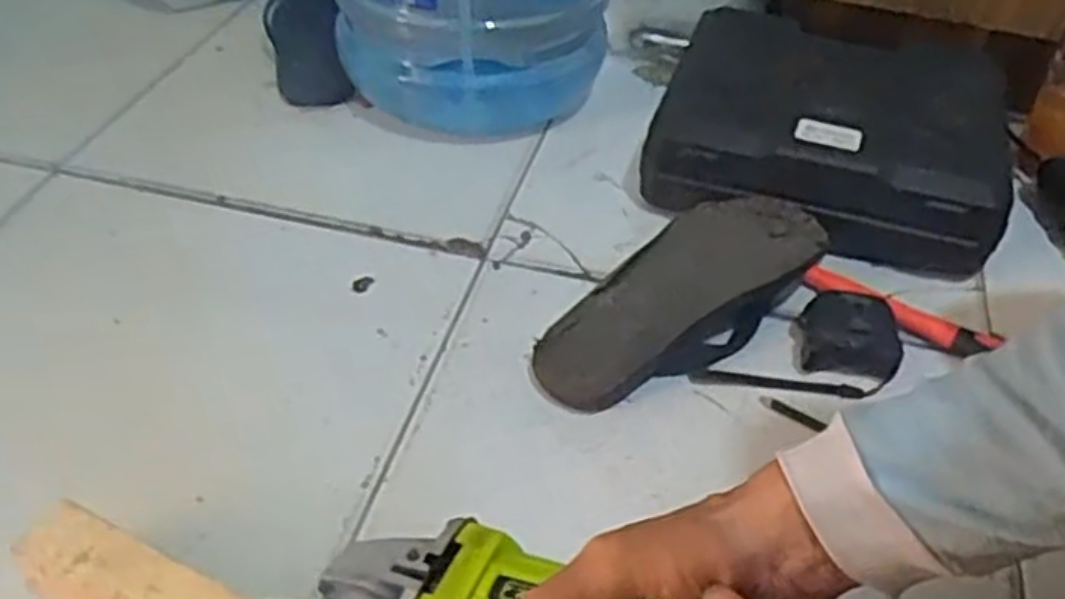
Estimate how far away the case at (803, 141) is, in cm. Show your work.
Endpoints: (648, 127), (1013, 200)
Physical span ≈ 33.4 cm
Span in the image = √((1013 - 648)² + (200 - 127)²) = 372 px
Focal length ≈ 950 px
Distance = focal length · physical span / span in the image = 950 · 33.4 / 372 = 85.3 cm
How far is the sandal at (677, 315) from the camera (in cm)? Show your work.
Endpoints: (552, 400), (791, 203)
Physical span ≈ 23.3 cm
Span in the image = √((791 - 552)² + (400 - 203)²) = 310 px
Distance = focal length · physical span / span in the image = 950 · 23.3 / 310 = 71.4 cm
